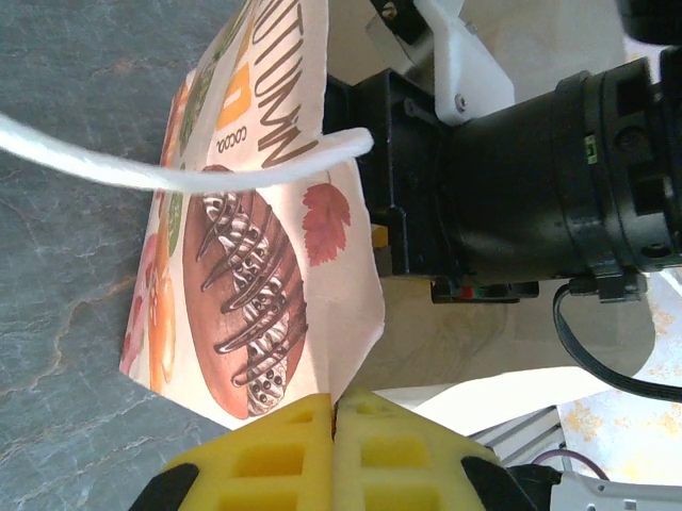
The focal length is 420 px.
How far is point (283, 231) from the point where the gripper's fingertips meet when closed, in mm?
45

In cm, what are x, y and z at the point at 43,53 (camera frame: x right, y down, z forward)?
(-21.4, -14.8, 30.3)

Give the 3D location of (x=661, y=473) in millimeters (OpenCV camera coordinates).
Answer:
(456, 304, 584)

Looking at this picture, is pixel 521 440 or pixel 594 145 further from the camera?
pixel 521 440

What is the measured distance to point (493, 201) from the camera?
118mm

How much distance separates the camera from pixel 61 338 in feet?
0.887

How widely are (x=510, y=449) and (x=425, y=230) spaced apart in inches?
22.30

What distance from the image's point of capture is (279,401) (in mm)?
104

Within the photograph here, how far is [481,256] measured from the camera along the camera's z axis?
0.420ft

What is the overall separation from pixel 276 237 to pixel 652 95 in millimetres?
94

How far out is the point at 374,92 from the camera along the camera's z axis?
0.123 meters

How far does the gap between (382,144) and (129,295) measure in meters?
0.253

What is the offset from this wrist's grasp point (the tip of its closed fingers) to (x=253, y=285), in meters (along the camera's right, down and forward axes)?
(-0.024, -0.027, 0.020)

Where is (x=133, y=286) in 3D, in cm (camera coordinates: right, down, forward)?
(-14.8, 2.2, 30.6)

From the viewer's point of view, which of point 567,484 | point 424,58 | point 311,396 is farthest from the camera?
point 567,484

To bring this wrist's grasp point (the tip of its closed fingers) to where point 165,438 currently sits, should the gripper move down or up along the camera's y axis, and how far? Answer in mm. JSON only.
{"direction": "down", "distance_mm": 95}

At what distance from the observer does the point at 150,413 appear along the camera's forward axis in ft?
0.966

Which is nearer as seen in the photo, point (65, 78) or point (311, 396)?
point (311, 396)

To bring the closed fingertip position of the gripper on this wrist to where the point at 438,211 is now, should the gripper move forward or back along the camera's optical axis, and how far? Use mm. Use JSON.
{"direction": "forward", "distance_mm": 37}

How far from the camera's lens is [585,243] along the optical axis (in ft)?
0.343

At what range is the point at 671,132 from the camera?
0.294 ft

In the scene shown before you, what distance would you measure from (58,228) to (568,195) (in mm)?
306

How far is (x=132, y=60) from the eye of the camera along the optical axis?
34.7 centimetres

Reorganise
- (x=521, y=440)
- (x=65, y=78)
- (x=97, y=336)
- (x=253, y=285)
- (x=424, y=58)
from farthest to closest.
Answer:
(x=521, y=440)
(x=65, y=78)
(x=97, y=336)
(x=424, y=58)
(x=253, y=285)

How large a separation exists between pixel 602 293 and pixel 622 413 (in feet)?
2.138

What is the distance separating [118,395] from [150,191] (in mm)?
154

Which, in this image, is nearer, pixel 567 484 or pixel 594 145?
pixel 594 145
